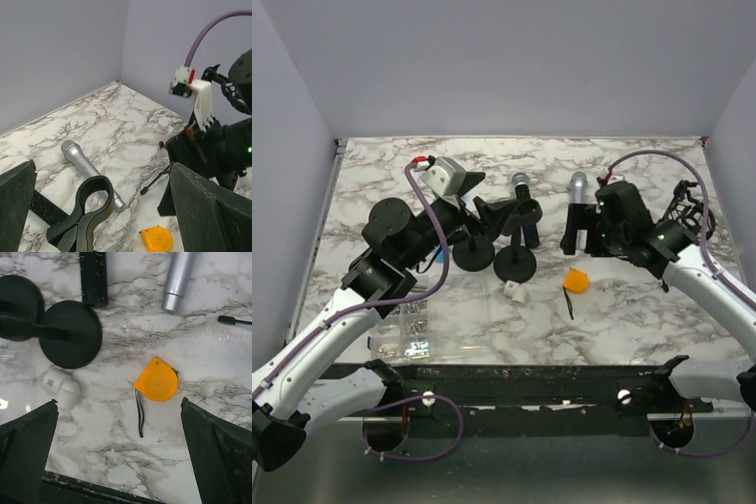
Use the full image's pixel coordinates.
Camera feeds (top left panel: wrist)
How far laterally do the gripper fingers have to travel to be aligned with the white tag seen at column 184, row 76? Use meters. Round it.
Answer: Right: 0.09 meters
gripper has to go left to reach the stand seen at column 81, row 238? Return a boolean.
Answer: True
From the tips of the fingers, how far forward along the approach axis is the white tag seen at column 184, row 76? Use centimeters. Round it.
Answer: ~16 centimeters
